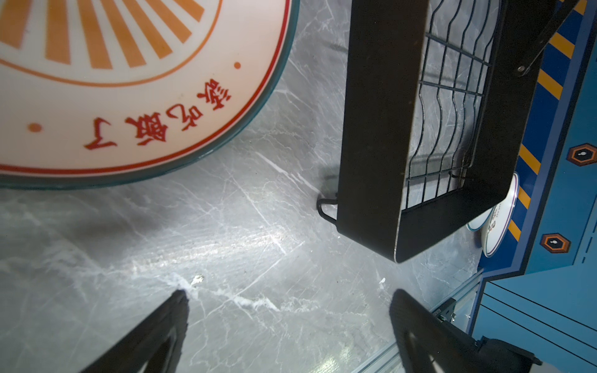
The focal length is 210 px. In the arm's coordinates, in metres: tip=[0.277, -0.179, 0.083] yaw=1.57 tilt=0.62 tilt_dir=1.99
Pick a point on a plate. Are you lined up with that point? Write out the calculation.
Plate: pixel (137, 82)
Going straight down, the gripper lands at: (234, 238)
Offset right in the image ≈ -0.045 m
Offset up in the image ≈ 0.093 m
Image right, in the arm's axes = (cos(yaw), sin(yaw)) = (cos(1.57), sin(1.57)) = (0.001, 1.000)
Image up, in the arm's axes = (-sin(yaw), cos(yaw)) = (-1.000, 0.001)
Move = offset right × image right + offset up × image up = -0.045 × (0.001, 1.000) + 0.093 × (-1.000, 0.001) = (-0.093, -0.045) m
Target = tip + move = (0.277, -0.179) + (-0.093, -0.045) = (0.184, -0.224) m
Length of the move = √((-0.093)² + (-0.045)²) = 0.103 m
Lined up (within 0.02 m)? 0.103 ≥ 0.02, so no
